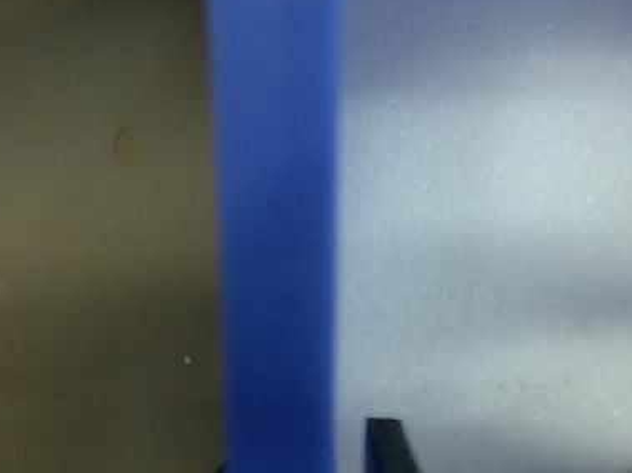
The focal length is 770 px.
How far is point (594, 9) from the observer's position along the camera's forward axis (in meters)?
0.20

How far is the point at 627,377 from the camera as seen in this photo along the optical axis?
0.23 meters

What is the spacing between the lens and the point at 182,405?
0.763 ft

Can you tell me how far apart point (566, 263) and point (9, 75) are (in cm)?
16.0

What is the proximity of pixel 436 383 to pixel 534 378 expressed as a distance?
28 mm

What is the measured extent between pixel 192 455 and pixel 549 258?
120mm

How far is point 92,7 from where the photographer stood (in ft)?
0.65

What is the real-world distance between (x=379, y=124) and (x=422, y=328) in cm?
5.9

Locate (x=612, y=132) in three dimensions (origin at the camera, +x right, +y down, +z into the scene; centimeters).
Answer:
(7.8, -2.7, 21.0)

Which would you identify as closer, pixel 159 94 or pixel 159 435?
pixel 159 94

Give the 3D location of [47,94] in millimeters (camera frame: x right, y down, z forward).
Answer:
(-73, -39, 204)

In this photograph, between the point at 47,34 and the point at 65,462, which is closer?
the point at 47,34

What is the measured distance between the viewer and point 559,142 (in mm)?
210

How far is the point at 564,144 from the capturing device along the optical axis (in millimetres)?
210

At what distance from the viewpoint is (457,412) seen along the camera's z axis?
9.04 inches

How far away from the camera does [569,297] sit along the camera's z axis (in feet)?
0.72

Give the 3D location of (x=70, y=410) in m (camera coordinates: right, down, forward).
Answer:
(-0.075, 0.054, 0.233)

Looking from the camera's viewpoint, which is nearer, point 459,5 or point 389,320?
point 459,5

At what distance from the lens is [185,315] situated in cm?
22.4

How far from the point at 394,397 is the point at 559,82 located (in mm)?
98

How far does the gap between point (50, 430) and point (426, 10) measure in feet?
0.54
